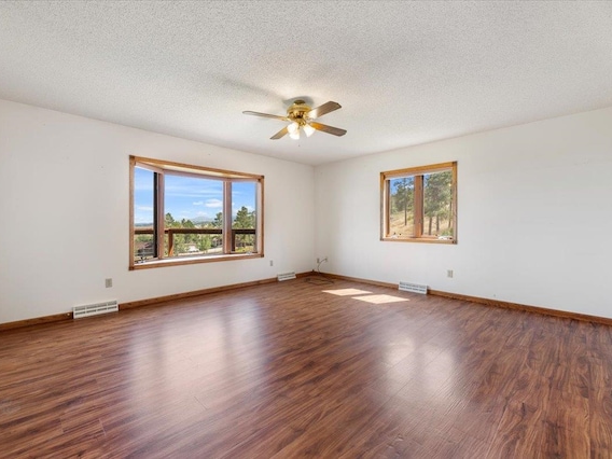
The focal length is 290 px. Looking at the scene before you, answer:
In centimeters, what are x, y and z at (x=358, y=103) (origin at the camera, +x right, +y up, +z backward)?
(58, 142, -331)

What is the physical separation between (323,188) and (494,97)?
381 cm

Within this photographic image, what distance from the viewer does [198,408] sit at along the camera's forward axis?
5.94 ft

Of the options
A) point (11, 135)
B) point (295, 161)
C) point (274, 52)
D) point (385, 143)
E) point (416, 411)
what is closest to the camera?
point (416, 411)

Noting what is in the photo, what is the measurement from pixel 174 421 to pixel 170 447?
0.22m

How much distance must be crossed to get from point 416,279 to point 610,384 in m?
3.00

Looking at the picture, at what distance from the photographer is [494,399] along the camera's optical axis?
199 cm

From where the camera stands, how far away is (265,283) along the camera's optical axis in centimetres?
573

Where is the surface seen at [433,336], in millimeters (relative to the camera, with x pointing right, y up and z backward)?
(1323, -1118, -3090)

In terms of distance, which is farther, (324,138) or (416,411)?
(324,138)

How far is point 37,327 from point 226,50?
3667 millimetres

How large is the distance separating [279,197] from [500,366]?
180 inches

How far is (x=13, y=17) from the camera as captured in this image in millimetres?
1902

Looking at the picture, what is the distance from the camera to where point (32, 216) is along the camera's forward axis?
3302mm

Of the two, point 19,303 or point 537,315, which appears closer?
point 19,303

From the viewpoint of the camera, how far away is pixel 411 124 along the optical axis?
13.3 feet

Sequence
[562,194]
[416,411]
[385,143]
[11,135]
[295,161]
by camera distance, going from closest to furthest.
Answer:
1. [416,411]
2. [11,135]
3. [562,194]
4. [385,143]
5. [295,161]

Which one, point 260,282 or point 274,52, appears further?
point 260,282

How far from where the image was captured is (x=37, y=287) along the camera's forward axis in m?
3.32

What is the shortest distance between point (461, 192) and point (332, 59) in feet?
10.8

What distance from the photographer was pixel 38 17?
1906 millimetres

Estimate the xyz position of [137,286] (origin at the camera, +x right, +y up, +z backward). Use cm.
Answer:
(-245, -82, -412)

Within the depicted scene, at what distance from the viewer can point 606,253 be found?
3636 mm
